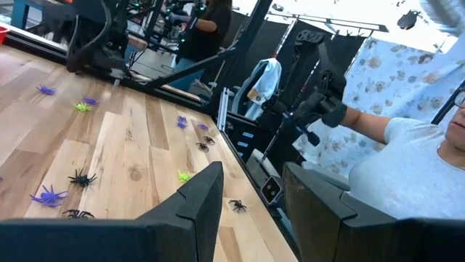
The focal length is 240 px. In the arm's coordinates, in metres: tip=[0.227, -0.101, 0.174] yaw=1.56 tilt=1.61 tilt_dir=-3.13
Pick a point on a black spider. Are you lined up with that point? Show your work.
Black spider: pixel (80, 178)
Spot straight below the gripper: below the image
Error right in the image ≈ -0.152 m
Error up in the image ≈ 0.181 m
Image right, in the arm's axes = (cos(yaw), sin(yaw)) = (cos(1.56), sin(1.56)) = (0.011, 1.000)
Image up, in the arm's axes = (-sin(yaw), cos(yaw)) = (-1.000, 0.011)
Move = error right · image right + error up · image up = -0.152 · (0.011, 1.000) + 0.181 · (-1.000, 0.011) = (-0.183, -0.150) m
Target = tip + move = (0.227, -0.101) + (-0.183, -0.150) = (0.044, -0.251) m
Distance to move = √((-0.183)² + (-0.150)²) = 0.237 m
Lined up (within 0.02 m)? 0.237 ≥ 0.02, so no
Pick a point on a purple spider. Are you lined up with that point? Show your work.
Purple spider: pixel (49, 199)
Spot straight below the gripper: below the image
Error right in the image ≈ -0.156 m
Error up in the image ≈ 0.132 m
Image right, in the arm's axes = (cos(yaw), sin(yaw)) = (cos(1.56), sin(1.56)) = (0.011, 1.000)
Image up, in the arm's axes = (-sin(yaw), cos(yaw)) = (-1.000, 0.011)
Move = error right · image right + error up · image up = -0.156 · (0.011, 1.000) + 0.132 · (-1.000, 0.011) = (-0.134, -0.155) m
Target = tip + move = (0.227, -0.101) + (-0.134, -0.155) = (0.093, -0.256) m
Distance to move = √((-0.134)² + (-0.155)²) = 0.205 m
Lined up (within 0.02 m)? 0.205 ≥ 0.02, so no
